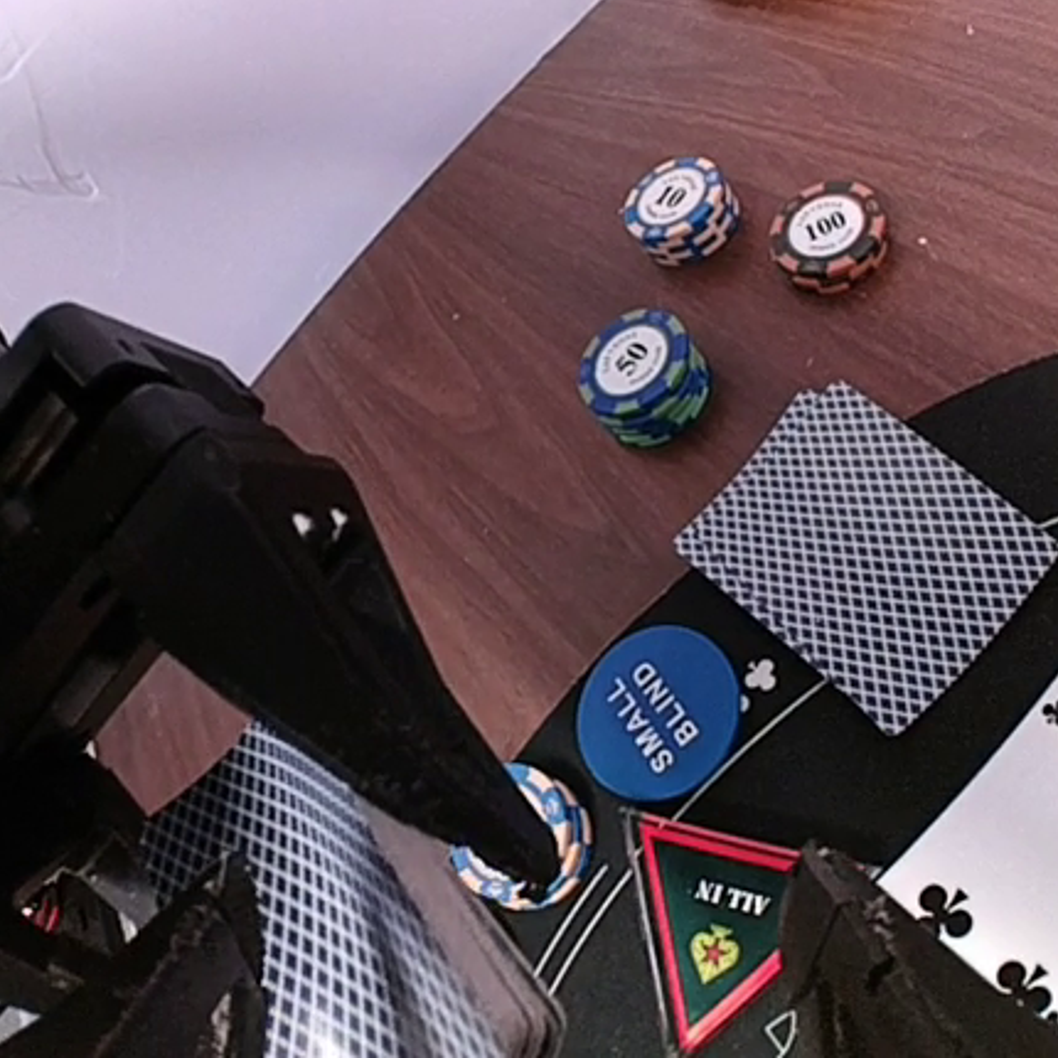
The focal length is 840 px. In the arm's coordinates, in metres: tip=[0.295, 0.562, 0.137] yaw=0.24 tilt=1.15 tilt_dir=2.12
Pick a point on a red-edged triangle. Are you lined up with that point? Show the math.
Red-edged triangle: pixel (712, 886)
Going straight down, the gripper lands at: (527, 907)
Error right in the picture ≈ -0.021 m (measured in the arm's xy plane; from this camera angle, the point appears right of the landing spot)
Error up in the picture ≈ 0.013 m
Picture right, in the arm's axes = (cos(yaw), sin(yaw)) = (cos(0.24), sin(0.24)) = (0.971, 0.238)
Picture up, in the arm's axes = (-sin(yaw), cos(yaw)) = (-0.238, 0.971)
Move = error right × picture right + error up × picture up = -0.021 × (0.971, 0.238) + 0.013 × (-0.238, 0.971) = (-0.023, 0.008) m
Target = tip + move = (0.295, 0.562) + (-0.023, 0.008) = (0.272, 0.570) m
Length of the move = √((-0.023)² + 0.008²) = 0.024 m
Lined up (within 0.02 m)? 0.024 ≥ 0.02, so no
